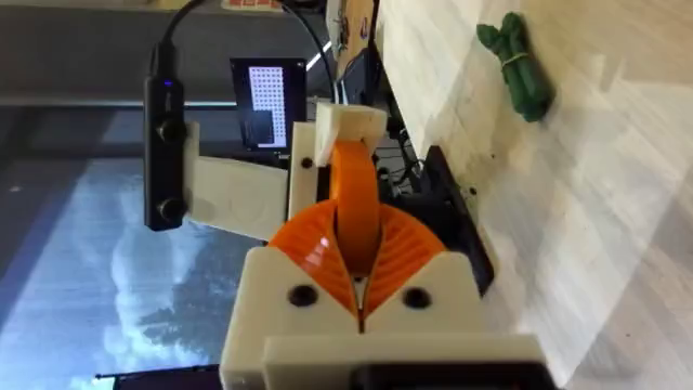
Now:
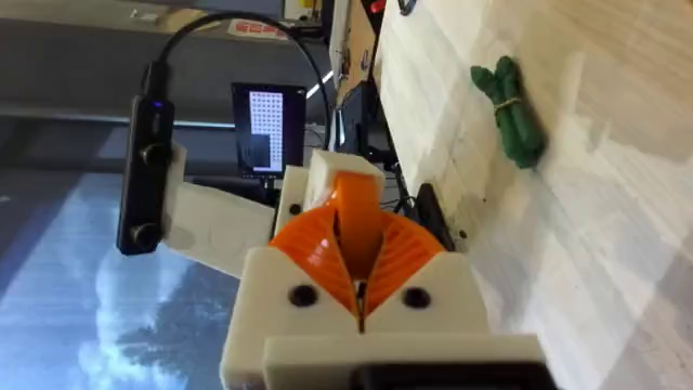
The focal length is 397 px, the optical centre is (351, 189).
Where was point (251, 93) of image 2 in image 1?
[251, 69]
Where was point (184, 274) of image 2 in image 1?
[197, 255]
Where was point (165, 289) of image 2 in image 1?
[178, 271]
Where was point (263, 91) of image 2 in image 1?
[263, 66]
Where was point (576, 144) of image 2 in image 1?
[582, 93]
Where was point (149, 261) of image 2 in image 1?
[162, 242]
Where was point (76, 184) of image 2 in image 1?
[83, 171]
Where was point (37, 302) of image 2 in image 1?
[57, 287]
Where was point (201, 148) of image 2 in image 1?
[205, 129]
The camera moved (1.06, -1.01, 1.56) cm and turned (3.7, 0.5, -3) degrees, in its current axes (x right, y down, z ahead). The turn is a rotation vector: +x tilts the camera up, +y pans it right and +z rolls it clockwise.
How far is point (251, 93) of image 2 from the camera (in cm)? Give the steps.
In image 1: (251, 69)
Lens distortion: small
Without the rotation = (251, 69) rotated by (-3.7, -0.5, 3) degrees = (255, 91)
Shift in x = 255 - 251 = 4 px, too small to triangulate
Depth ≈ 191.7 cm
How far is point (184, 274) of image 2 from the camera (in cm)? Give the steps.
In image 1: (197, 255)
Lens distortion: small
Without the rotation = (197, 255) rotated by (-3.7, -0.5, 3) degrees = (187, 274)
Shift in x = 187 - 184 = 3 px, too small to triangulate
Depth ≈ 252.1 cm
